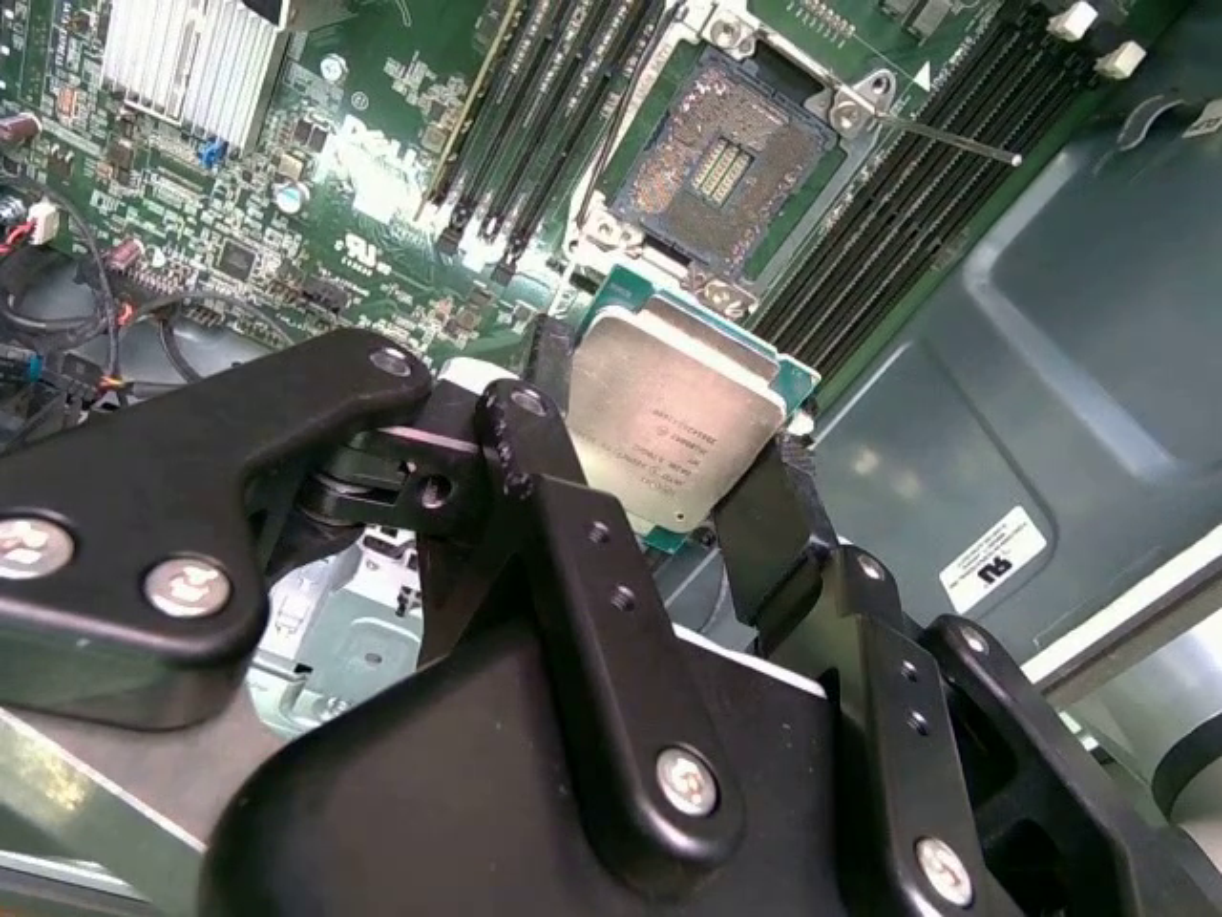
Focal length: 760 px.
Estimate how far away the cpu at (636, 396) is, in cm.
15.3
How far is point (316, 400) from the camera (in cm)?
9.0
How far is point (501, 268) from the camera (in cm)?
26.9
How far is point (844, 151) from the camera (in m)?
0.243
